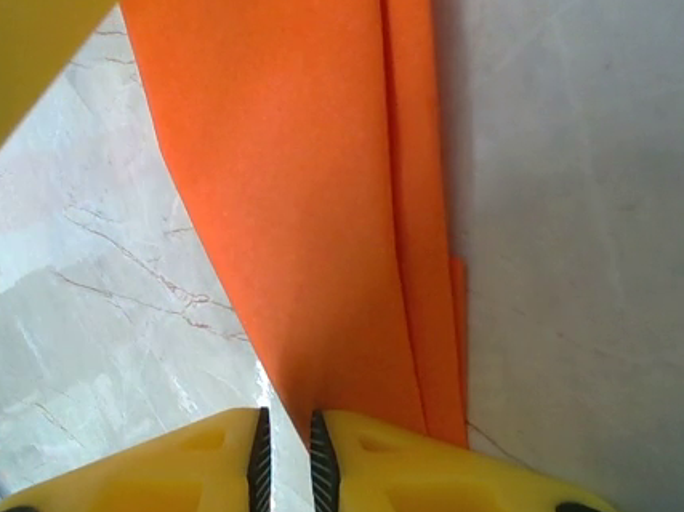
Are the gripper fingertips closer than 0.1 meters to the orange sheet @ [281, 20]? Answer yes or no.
Yes.
